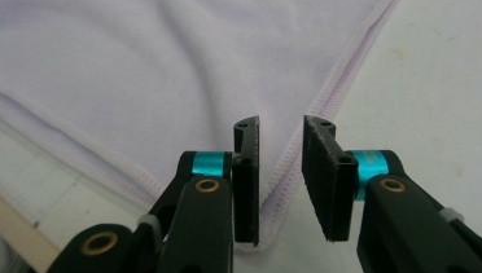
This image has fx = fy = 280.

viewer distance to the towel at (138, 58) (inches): 8.5
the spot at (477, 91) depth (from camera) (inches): 5.9
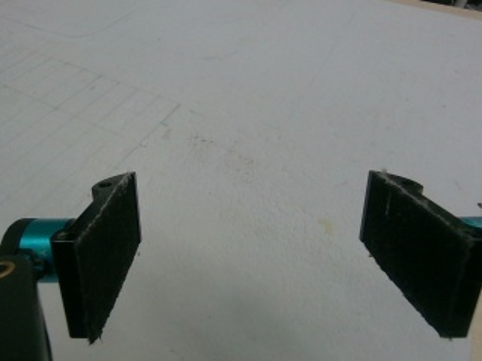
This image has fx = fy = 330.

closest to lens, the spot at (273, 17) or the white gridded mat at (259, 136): white gridded mat at (259, 136)
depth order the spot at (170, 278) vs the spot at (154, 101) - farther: spot at (154, 101)
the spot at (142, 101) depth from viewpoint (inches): 9.4
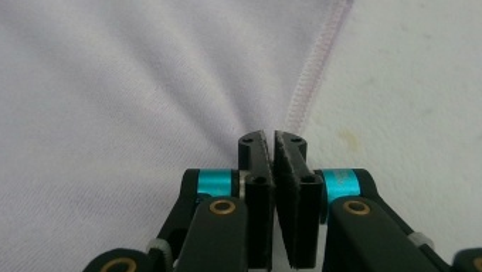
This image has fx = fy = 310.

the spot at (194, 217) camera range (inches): 2.6
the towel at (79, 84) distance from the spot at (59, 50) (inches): 1.1
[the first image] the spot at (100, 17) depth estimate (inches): 10.3
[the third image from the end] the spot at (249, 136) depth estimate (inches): 3.5
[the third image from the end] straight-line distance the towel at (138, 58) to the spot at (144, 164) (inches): 3.8
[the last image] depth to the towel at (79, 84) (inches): 5.7
